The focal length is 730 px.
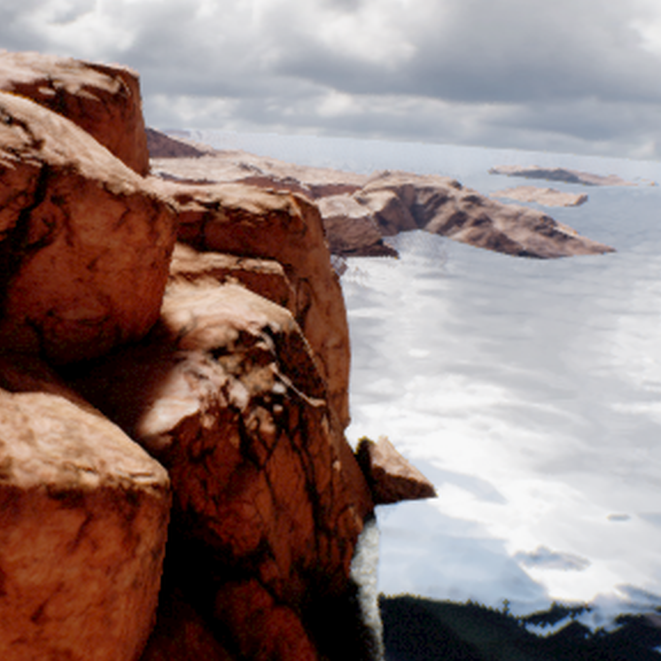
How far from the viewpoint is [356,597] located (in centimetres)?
4349

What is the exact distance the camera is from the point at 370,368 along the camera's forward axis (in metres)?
79.5

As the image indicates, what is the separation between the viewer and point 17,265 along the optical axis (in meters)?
31.2

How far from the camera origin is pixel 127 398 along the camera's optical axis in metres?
32.8

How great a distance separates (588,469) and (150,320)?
40.5m

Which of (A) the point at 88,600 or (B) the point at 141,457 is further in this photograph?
(B) the point at 141,457

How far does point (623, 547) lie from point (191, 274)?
33.2 metres

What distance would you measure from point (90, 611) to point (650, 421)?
6270 cm

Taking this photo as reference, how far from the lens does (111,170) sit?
114 feet

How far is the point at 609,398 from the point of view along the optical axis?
80.0 meters

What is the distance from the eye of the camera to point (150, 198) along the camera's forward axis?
35.7 metres

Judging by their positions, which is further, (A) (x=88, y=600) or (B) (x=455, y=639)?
(B) (x=455, y=639)

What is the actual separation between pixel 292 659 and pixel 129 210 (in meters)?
21.4

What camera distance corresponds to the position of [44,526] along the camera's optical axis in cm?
2307

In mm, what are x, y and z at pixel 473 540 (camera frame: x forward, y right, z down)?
(51478, 8630, 13277)

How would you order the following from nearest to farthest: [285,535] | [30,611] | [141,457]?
[30,611]
[141,457]
[285,535]

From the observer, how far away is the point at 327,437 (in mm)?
40406

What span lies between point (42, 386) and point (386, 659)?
2322 cm

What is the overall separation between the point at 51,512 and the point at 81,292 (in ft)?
43.2

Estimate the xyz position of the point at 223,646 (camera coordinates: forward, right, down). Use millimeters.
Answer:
(31352, -4656, 12934)

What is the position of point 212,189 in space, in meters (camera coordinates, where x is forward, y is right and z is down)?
(57.24, -9.60, -11.34)

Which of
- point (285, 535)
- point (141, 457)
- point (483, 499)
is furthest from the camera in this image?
point (483, 499)

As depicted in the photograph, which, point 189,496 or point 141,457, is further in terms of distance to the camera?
point 189,496
